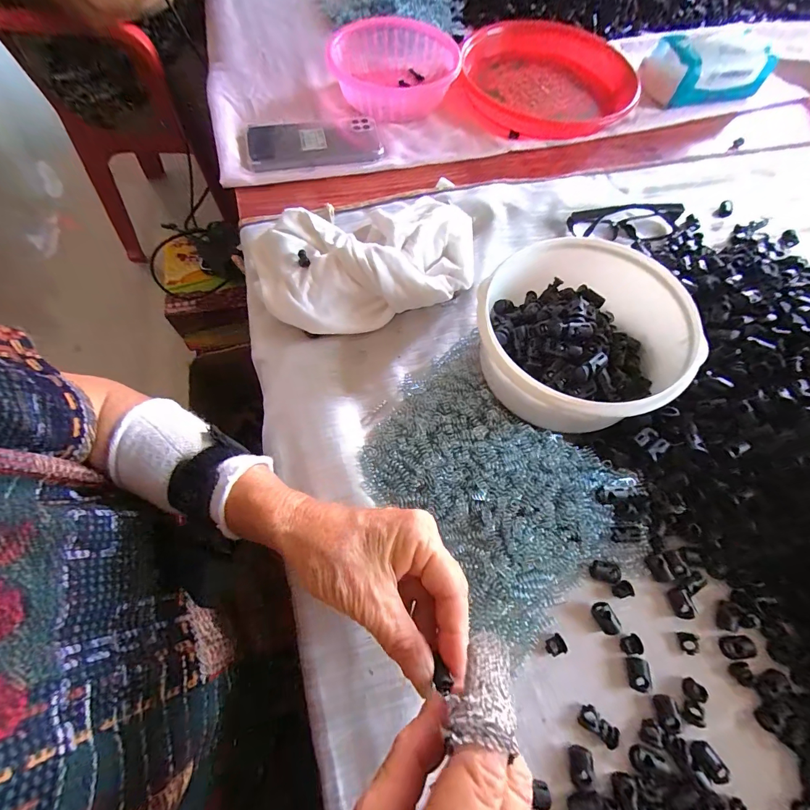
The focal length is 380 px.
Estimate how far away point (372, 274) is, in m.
0.347
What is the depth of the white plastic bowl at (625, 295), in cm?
33.0
